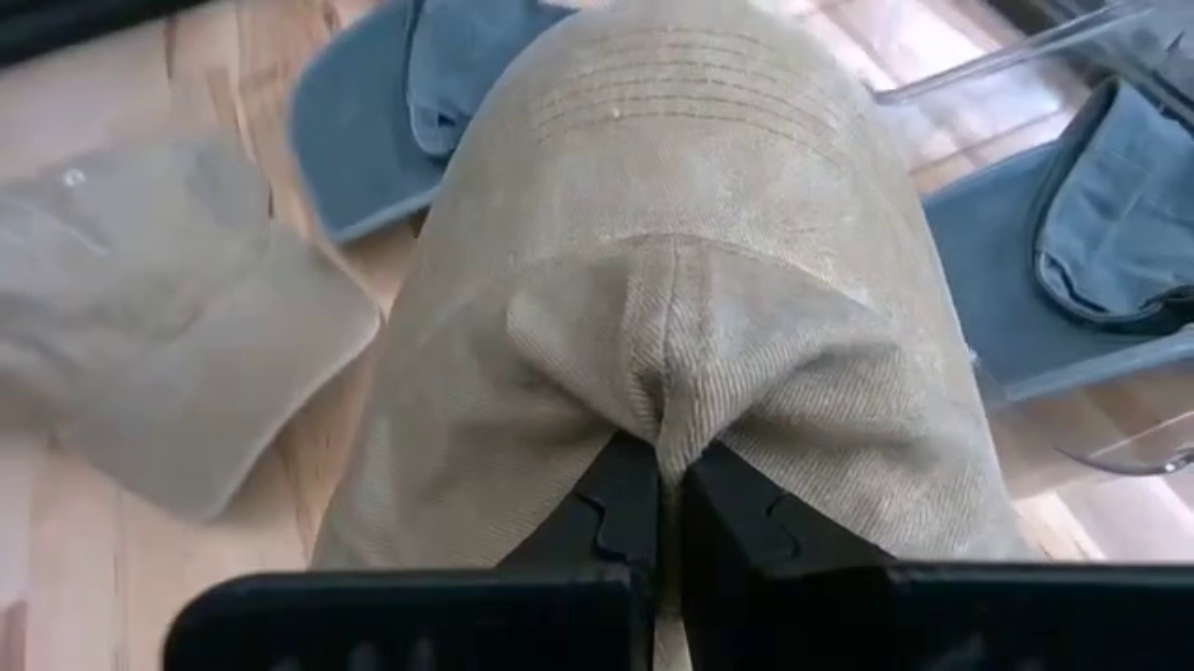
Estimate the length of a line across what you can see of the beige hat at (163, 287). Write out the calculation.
Real size ≈ 17.1 cm
Endpoints: (40, 427), (260, 178)
Size in the image = √((260 - 40)² + (427 - 178)²) = 332 px
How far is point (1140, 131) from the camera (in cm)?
28.7
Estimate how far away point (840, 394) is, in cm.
9.6
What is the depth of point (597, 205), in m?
0.11
